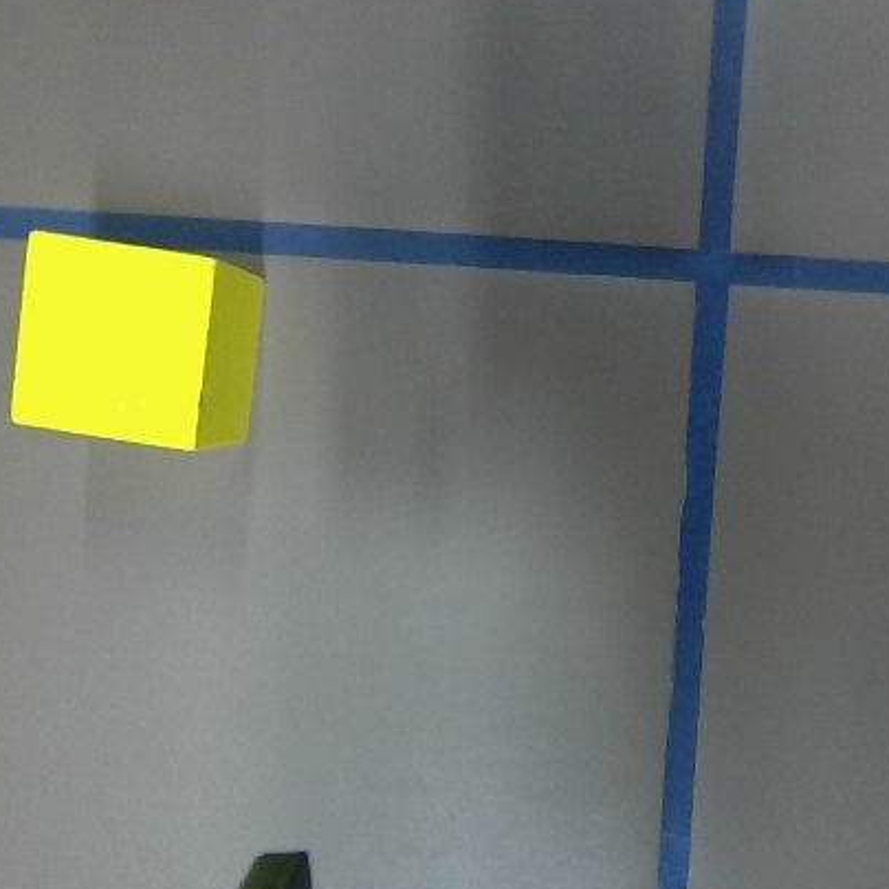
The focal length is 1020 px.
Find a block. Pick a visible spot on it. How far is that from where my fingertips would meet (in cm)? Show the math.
Where the fingertips would meet: pixel (617, 869), depth ≈ 16.0 cm
Block: pixel (139, 335), depth ≈ 26.7 cm
Ahead = object depth - fingertip depth = 26.7 - 16.0 = 10.7 cm
Right of the fingertips ≈ -11.7 cm
Down from the fingertips ≈ -10.1 cm
Distance = sqrt(ahead^2 + right^2 + down^2) = sqrt(10.7^2 + (-11.7)^2 + (-10.1)^2) = 18.8 cm
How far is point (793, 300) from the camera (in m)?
0.32
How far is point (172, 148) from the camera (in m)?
0.31
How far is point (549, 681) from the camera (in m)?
0.33
